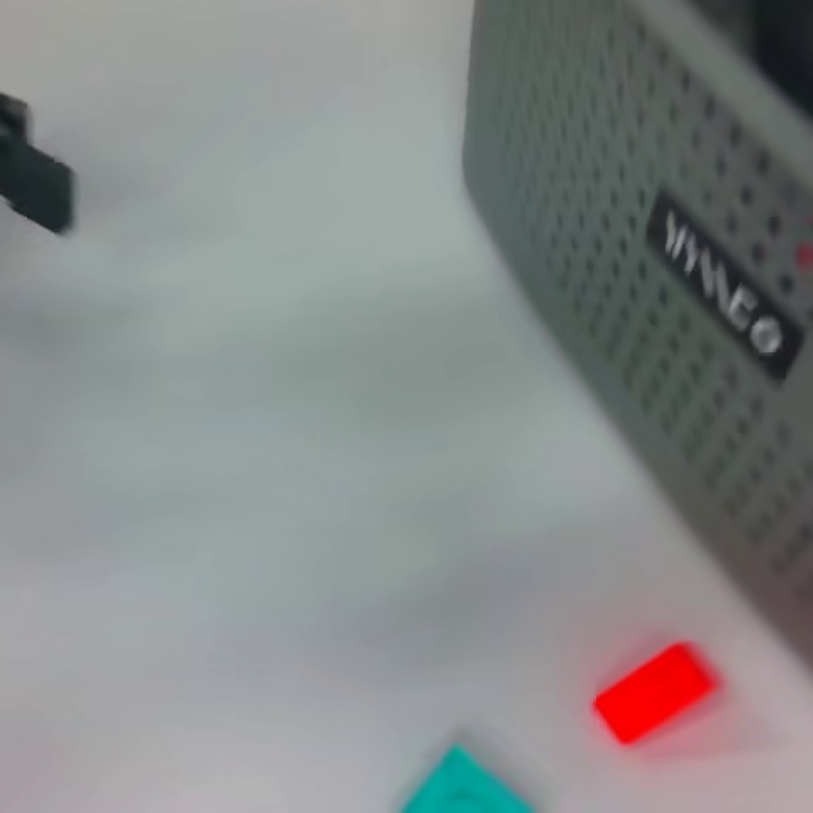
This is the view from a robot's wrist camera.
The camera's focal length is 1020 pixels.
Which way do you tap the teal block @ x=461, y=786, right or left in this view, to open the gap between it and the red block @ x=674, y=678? Left.
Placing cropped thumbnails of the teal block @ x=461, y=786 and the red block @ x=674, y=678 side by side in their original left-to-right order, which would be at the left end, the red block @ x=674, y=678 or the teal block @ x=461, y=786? The teal block.
